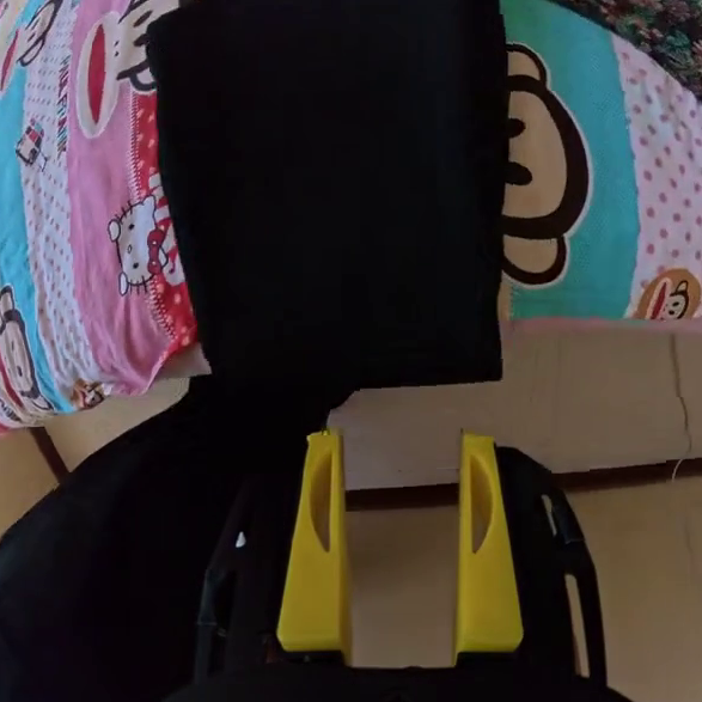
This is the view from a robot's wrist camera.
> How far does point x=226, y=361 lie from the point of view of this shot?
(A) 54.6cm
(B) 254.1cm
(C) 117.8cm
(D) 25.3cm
(D)
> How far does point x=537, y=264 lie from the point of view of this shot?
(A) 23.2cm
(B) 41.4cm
(A)
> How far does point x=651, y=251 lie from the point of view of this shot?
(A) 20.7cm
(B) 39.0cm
(A)
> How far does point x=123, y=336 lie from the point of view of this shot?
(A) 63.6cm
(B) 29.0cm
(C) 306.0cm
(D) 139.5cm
(B)
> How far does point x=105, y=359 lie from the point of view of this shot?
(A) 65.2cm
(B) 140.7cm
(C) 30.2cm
(C)
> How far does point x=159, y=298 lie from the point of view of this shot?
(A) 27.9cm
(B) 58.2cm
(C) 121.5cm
(A)
